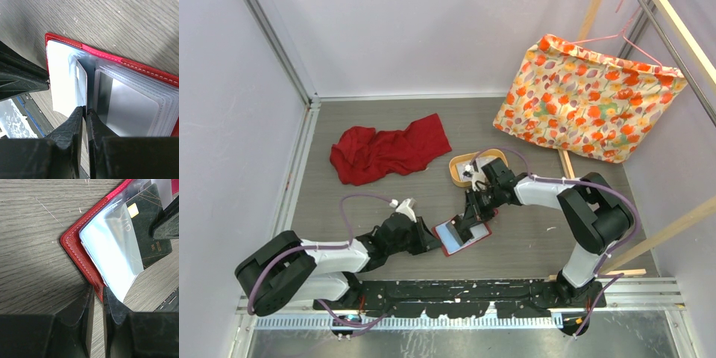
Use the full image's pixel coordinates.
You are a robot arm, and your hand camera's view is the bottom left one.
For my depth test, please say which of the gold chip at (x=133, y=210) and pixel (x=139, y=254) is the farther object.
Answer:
pixel (x=139, y=254)
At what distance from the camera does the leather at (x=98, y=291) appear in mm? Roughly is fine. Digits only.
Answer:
153
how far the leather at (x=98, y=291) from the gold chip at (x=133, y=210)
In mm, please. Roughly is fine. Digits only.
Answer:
80
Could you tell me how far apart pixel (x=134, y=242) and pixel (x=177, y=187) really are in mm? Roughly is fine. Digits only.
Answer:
116
